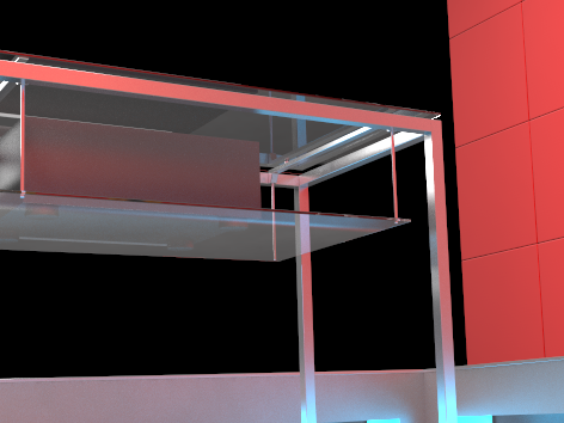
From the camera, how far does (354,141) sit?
7.23 feet

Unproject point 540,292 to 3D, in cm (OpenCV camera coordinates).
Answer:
(101, 31, 406)

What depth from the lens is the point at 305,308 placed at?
7.89 feet

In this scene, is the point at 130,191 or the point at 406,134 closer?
the point at 130,191

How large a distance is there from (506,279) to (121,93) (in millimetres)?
2810

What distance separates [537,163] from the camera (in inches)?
163

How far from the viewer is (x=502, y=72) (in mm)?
4363

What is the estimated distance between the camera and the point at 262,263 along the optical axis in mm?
4072

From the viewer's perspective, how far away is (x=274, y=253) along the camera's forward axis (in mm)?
2299

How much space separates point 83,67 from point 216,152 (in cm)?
33

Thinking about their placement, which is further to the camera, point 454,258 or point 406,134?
point 454,258

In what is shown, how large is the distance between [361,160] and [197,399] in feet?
3.54

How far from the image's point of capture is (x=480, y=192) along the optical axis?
175 inches

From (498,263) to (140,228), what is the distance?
2.62 m

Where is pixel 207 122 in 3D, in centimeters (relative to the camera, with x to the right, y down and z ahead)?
(-14, -17, 204)

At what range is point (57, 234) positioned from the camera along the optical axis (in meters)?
1.99

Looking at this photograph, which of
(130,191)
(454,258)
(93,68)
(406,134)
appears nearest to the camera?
(93,68)

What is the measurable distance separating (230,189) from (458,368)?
149cm

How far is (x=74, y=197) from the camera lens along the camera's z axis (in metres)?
1.67

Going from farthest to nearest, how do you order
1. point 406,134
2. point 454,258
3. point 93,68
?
point 454,258 > point 406,134 > point 93,68

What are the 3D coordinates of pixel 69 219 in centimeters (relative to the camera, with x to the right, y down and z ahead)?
(-36, 1, 184)

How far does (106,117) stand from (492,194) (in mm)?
2657
